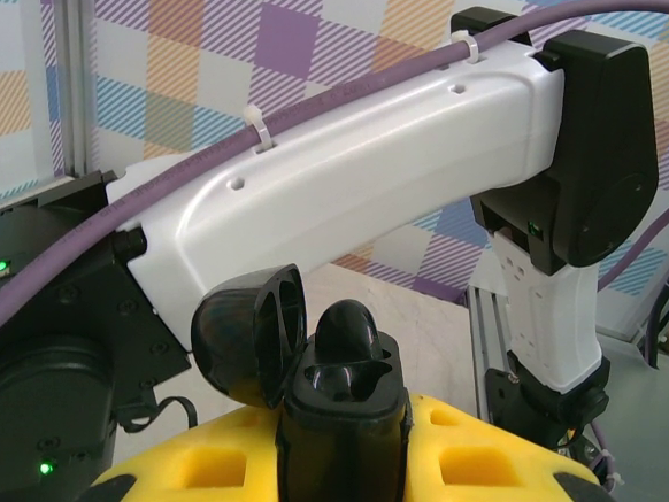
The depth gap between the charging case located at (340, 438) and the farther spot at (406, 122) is 0.094 m.
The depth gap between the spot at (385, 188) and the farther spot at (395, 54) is 0.478 m.
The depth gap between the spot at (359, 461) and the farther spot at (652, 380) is 0.599 m.
